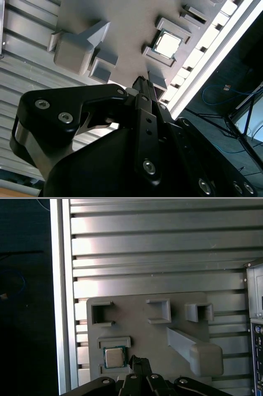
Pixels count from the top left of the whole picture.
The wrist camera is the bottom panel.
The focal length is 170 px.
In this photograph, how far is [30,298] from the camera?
1149mm

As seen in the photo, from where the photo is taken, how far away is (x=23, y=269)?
1.160 m

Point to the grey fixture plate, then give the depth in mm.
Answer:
(139, 310), 298 mm

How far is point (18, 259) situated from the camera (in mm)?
1162

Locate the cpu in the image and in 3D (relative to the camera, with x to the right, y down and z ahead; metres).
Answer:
(114, 357), at (-0.029, 0.102, 0.279)

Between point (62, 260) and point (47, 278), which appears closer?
point (62, 260)

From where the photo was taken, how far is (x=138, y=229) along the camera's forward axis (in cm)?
31.0

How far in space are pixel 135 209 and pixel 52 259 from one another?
180 millimetres

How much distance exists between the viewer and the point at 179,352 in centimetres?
23.8

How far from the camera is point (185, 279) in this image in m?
0.308

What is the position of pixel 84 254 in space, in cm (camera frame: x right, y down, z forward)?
(-8.8, -7.9, 30.7)

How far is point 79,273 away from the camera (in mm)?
305

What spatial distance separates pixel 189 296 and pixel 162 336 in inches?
3.45

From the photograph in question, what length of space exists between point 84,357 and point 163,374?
0.145 metres

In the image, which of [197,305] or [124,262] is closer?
[197,305]

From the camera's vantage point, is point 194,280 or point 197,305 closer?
point 197,305

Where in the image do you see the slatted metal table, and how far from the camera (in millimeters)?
[165,247], 310 millimeters

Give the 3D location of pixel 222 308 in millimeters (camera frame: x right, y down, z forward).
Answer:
(170, 21, 308)

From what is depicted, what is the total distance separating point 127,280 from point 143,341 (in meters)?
0.114

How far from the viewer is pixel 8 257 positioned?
45.74 inches
